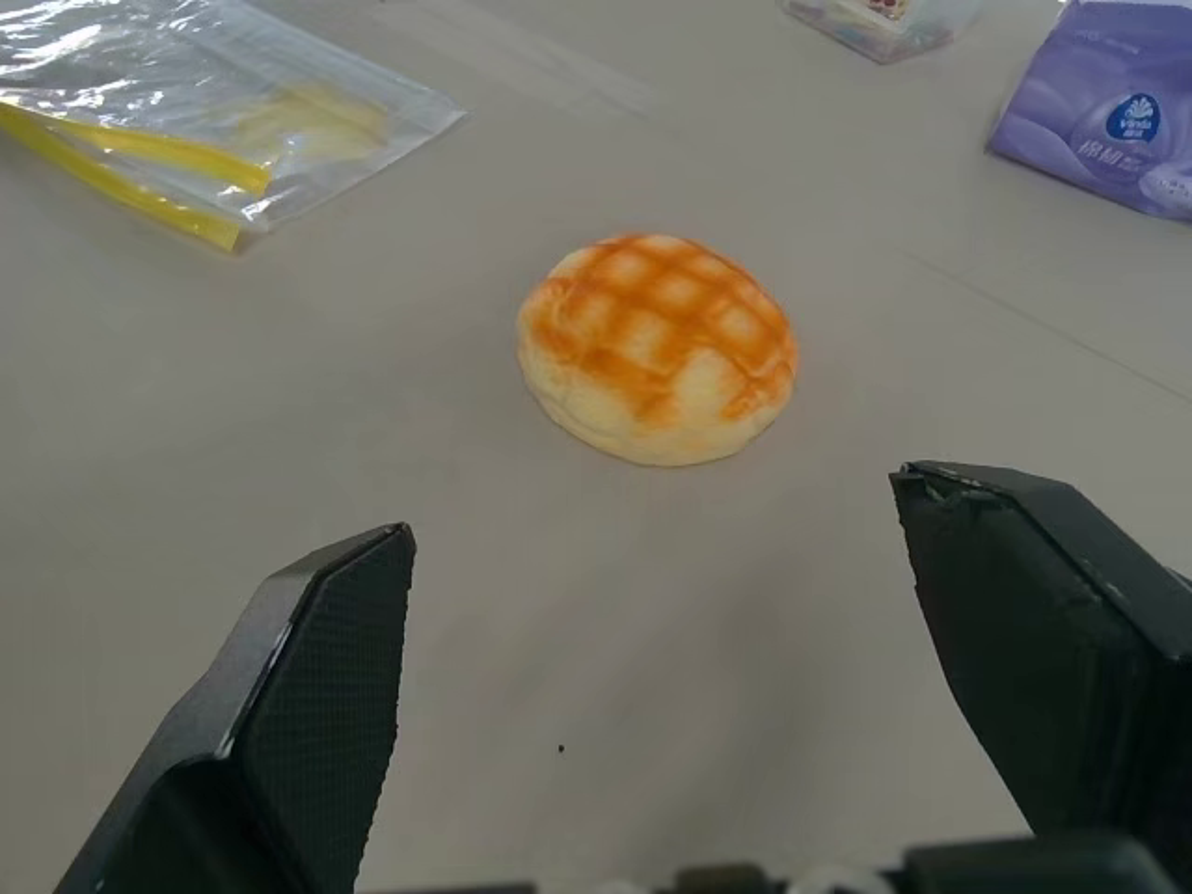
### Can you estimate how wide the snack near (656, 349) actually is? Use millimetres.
85 millimeters.

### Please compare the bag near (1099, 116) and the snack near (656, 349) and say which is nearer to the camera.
The snack.

